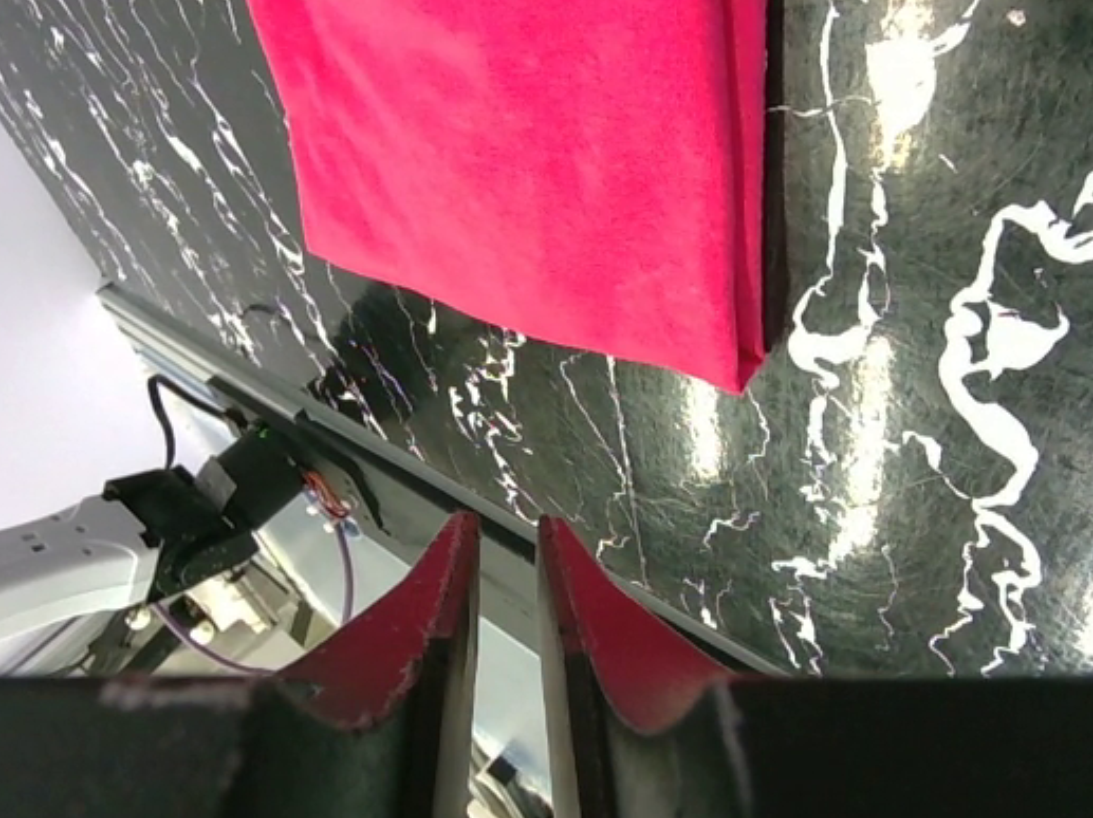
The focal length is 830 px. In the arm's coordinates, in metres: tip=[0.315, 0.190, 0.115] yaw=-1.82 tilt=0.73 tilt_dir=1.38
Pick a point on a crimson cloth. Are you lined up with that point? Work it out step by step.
Crimson cloth: pixel (523, 85)
Going straight down, the gripper lands at: (807, 236)
Error right in the picture ≈ -0.069 m
Error up in the picture ≈ 0.024 m
Picture right, in the arm's axes = (cos(yaw), sin(yaw)) = (cos(-1.82), sin(-1.82)) = (-0.247, -0.969)
Picture up, in the arm's axes = (-sin(yaw), cos(yaw)) = (0.969, -0.247)
Move = error right × picture right + error up × picture up = -0.069 × (-0.247, -0.969) + 0.024 × (0.969, -0.247) = (0.040, 0.061) m
New position = tip + move = (0.315, 0.190) + (0.040, 0.061) = (0.355, 0.251) m
Length of the move = √(0.040² + 0.061²) = 0.073 m
Lined up (within 0.02 m)? 0.073 ≥ 0.02, so no
